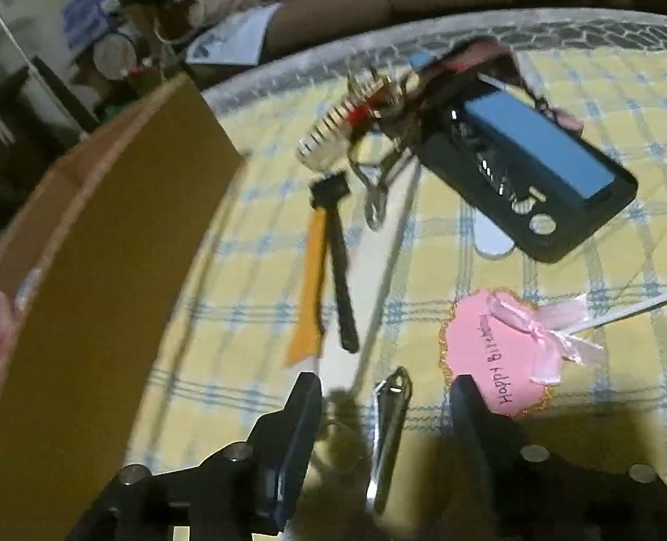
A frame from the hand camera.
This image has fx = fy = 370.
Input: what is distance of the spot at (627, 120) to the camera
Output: Looks like 16.0 centimeters.
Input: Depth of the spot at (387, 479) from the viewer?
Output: 11.7 centimeters.
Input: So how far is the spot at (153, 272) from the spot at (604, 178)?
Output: Estimated: 24.0 centimeters.
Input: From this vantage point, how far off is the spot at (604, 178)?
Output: It's about 13.1 centimeters away.
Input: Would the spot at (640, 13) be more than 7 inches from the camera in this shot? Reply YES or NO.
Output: YES.
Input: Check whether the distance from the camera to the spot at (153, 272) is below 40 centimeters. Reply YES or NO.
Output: YES.
